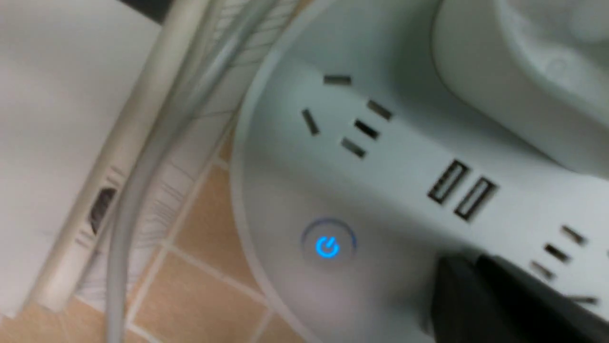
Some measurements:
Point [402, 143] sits 11.9 cm from the camera.
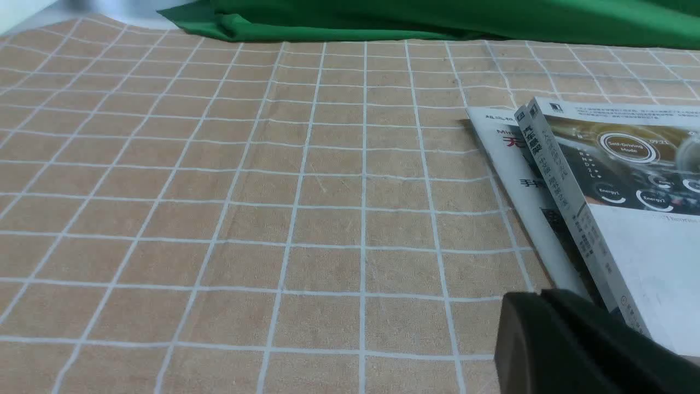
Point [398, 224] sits 38.7 cm from the camera.
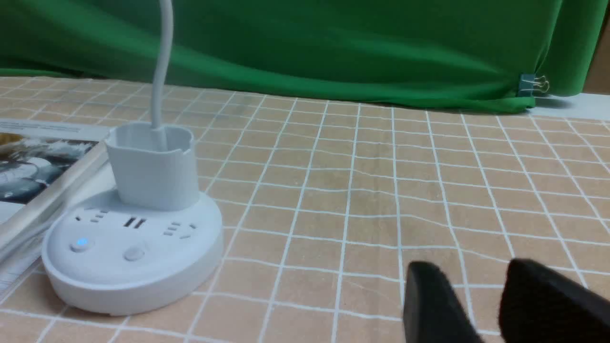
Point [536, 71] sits 60.4 cm from the camera.
